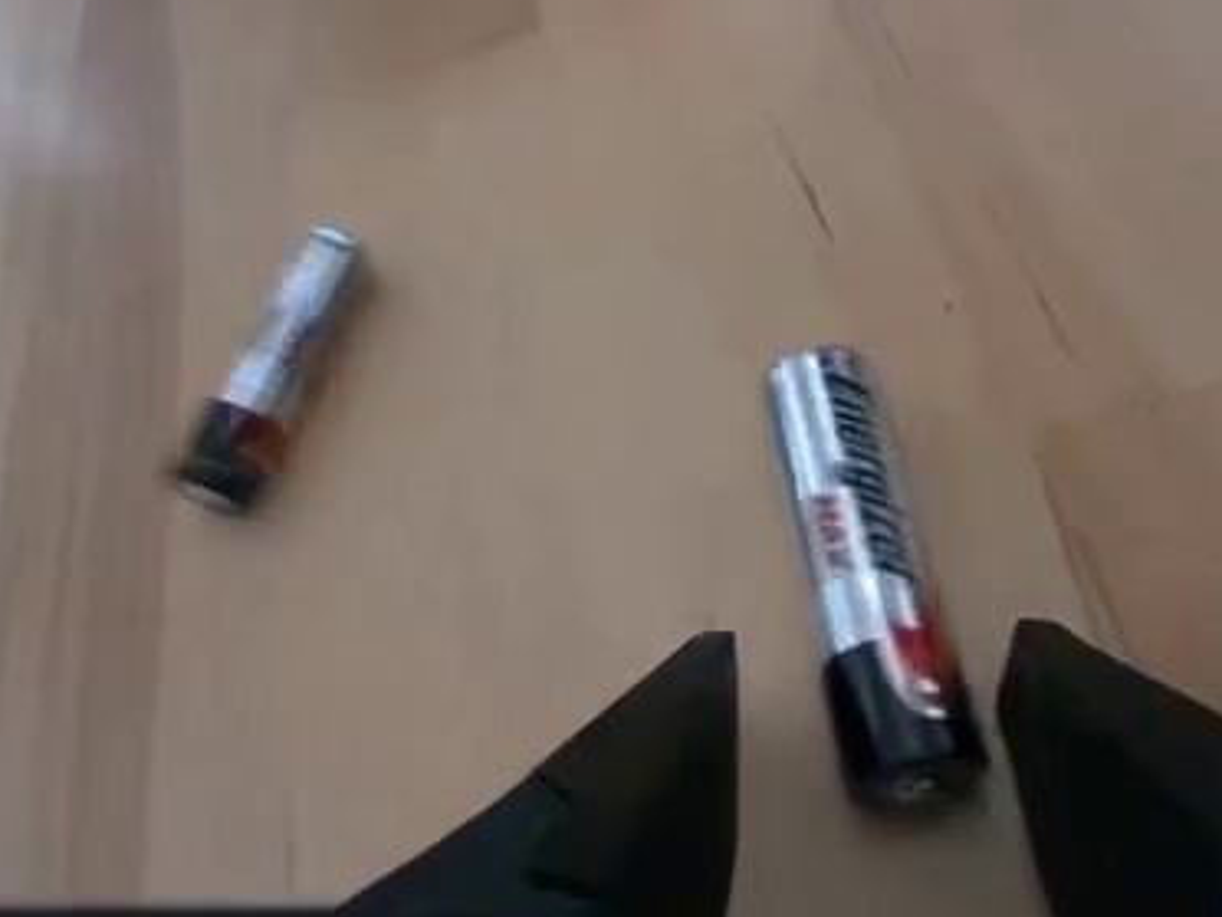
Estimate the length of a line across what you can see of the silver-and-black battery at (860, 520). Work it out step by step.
Actual size ≈ 4.9 cm
Edge pixels: (823, 348), (923, 807)
Apparent size = √((923 − 823)² + (807 − 348)²) = 470 px
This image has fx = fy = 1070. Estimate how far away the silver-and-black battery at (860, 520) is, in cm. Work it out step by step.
Distance = focal length × actual size / apparent size = 1070 × 4.9 / 470 = 11.2 cm
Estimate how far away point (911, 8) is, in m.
0.150
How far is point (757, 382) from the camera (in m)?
0.124
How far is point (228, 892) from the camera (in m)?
0.108
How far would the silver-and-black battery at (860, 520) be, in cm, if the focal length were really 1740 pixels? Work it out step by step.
Distance = focal length × actual size / apparent size = 1740 × 4.9 / 470 = 18.1 cm
